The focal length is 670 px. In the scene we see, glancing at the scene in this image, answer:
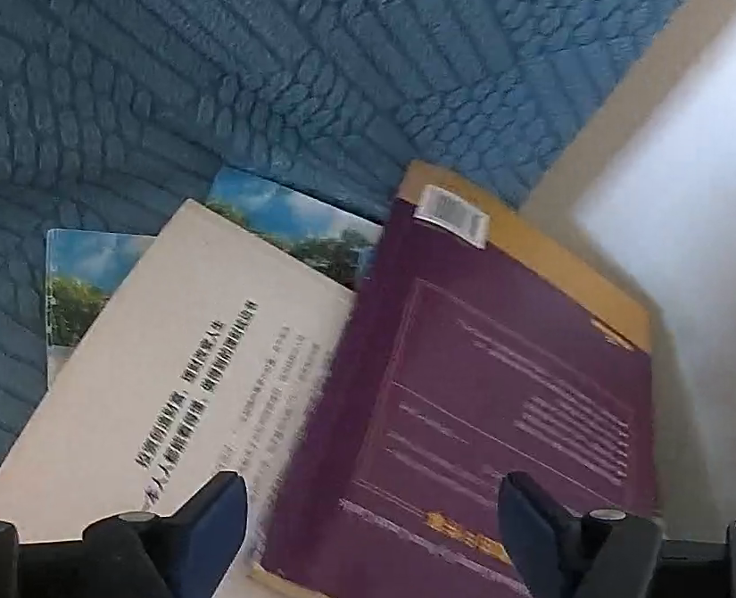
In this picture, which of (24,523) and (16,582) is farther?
(24,523)

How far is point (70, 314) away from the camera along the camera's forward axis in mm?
200

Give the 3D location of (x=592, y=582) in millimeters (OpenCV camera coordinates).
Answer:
(29, 36, 76)

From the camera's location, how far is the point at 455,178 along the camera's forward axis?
0.300 meters

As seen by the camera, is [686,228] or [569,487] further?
[686,228]

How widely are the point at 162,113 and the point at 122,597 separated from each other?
19.9 cm

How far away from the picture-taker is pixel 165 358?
20.4 cm

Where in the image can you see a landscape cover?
[78, 288]

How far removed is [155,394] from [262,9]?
133 millimetres

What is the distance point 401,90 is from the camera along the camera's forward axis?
26.1 cm

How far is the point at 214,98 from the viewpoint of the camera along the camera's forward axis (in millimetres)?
239

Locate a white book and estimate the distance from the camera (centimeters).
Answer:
(168,386), 19.9 centimeters

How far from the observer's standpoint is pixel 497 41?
249 mm

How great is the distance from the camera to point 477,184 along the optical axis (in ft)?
1.015

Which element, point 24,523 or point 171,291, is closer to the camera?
point 24,523

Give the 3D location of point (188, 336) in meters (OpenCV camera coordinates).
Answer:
(-0.059, 0.012, 0.211)

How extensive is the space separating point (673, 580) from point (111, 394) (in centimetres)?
16.3

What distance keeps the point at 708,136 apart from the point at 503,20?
0.589ft

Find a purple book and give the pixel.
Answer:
(471, 404)

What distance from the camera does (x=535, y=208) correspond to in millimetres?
466
